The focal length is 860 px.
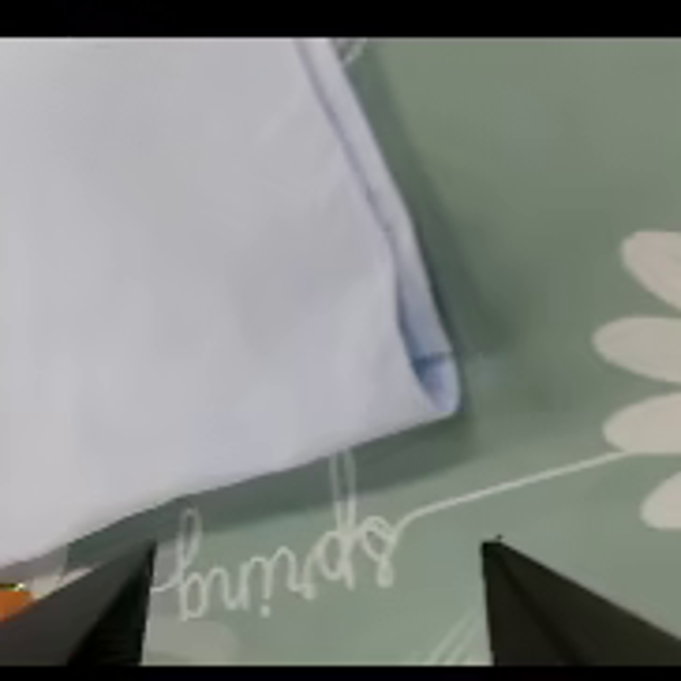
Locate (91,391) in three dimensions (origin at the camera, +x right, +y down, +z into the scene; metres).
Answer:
(-0.088, 0.018, 0.299)

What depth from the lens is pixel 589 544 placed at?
8.62 inches

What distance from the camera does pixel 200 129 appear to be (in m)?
0.252

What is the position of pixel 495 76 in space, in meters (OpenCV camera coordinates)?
(0.036, -0.061, 0.205)

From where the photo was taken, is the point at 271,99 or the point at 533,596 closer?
the point at 533,596

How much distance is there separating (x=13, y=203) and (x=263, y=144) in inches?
4.27

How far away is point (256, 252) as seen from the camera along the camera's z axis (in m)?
0.250

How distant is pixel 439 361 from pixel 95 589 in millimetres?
108

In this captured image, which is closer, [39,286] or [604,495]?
[604,495]

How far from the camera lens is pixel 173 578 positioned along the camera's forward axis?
0.984ft

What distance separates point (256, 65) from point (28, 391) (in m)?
0.155

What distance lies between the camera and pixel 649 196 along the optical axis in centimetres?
19.3

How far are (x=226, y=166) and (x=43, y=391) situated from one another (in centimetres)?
12.1

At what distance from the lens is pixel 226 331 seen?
261mm

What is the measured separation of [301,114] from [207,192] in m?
0.039

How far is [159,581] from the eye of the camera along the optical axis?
30.4 centimetres

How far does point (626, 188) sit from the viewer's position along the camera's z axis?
19.5cm

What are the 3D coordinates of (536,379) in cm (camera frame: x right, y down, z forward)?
(4.9, 1.0, 21.5)

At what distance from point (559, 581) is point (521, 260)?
0.080m

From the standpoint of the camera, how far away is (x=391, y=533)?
248mm
